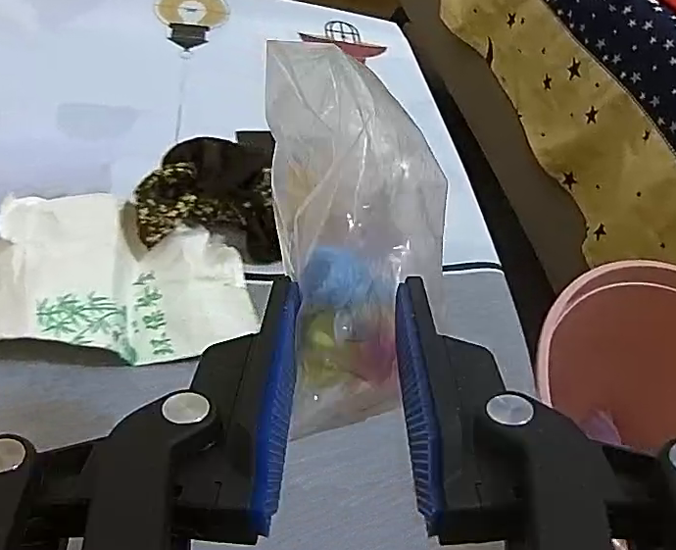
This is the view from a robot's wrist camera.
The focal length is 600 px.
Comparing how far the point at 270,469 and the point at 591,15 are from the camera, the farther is the point at 591,15.
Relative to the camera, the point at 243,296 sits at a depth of 279 mm.
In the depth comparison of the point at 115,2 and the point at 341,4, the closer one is the point at 115,2.
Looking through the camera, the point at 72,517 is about 71 mm away.
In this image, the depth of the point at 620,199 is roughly 516 mm.
